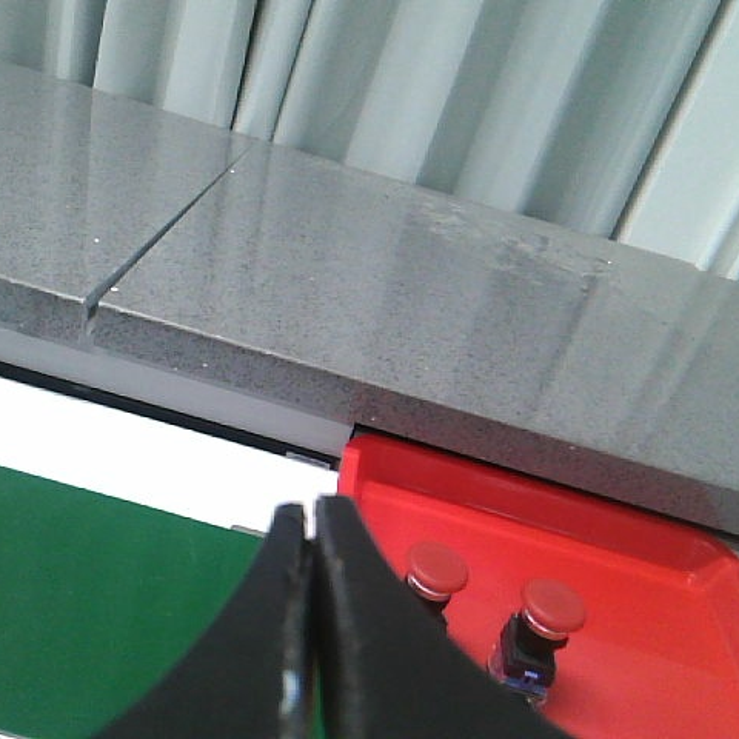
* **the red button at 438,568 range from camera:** 435 mm
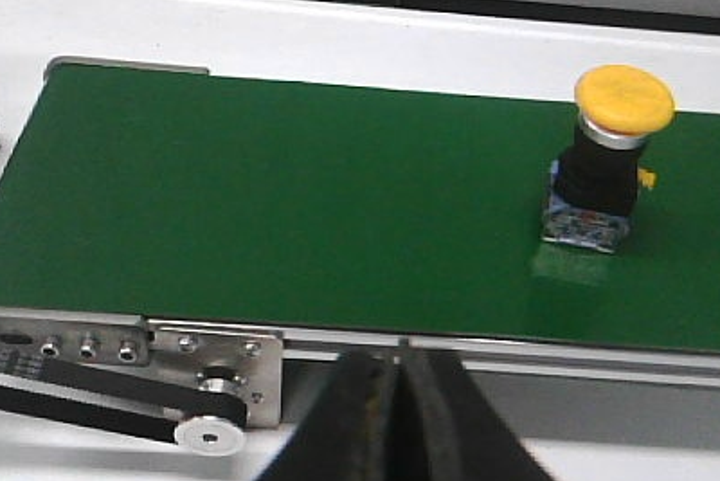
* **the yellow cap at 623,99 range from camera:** 337 mm
